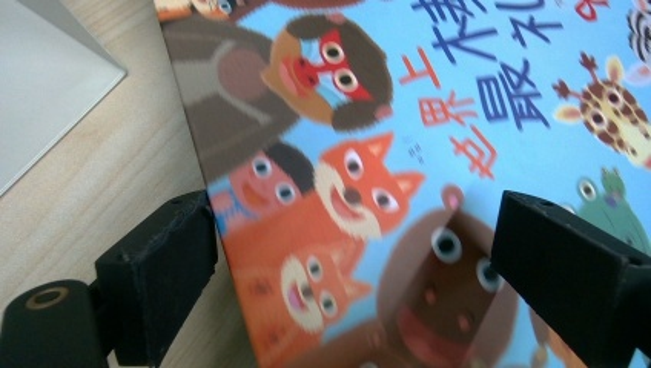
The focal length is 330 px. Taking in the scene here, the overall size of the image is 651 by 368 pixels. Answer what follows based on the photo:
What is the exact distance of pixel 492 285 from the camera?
80mm

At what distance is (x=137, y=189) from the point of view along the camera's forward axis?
11.6 centimetres

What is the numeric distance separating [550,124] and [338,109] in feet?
0.235

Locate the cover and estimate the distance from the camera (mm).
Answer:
(399, 154), 91 mm

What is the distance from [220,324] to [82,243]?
52 millimetres

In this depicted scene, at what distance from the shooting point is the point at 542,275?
0.214 feet

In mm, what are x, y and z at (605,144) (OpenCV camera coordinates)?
(94, -13, 111)

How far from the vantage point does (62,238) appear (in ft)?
0.349

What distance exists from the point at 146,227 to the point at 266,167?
1.16 inches

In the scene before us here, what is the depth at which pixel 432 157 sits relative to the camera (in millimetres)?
93

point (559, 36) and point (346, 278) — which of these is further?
point (559, 36)

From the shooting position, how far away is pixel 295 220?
7.9 centimetres

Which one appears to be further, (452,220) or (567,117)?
(567,117)

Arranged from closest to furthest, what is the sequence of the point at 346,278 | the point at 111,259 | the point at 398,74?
the point at 111,259, the point at 346,278, the point at 398,74

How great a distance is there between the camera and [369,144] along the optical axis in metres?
0.090

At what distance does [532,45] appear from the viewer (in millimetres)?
116

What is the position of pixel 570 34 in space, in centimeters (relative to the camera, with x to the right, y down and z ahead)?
(9.0, -5.5, 12.2)

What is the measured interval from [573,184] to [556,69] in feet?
0.138
